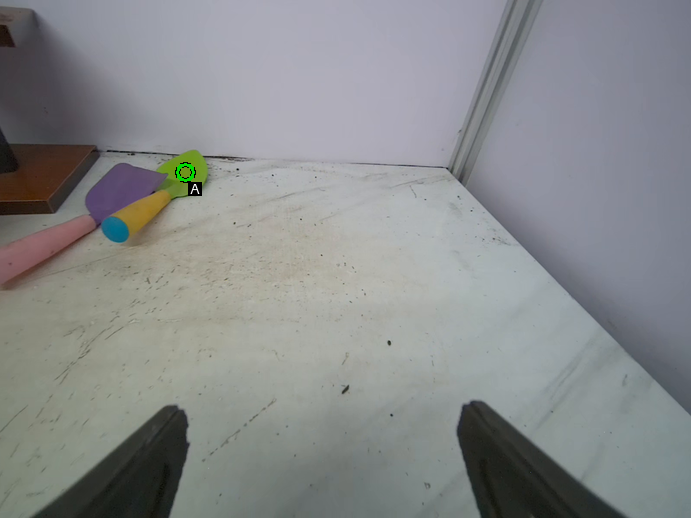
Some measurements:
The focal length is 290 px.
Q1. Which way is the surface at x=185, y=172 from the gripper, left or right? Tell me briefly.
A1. Hmm, left.

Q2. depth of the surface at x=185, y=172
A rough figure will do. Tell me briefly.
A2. Maybe 420 mm.

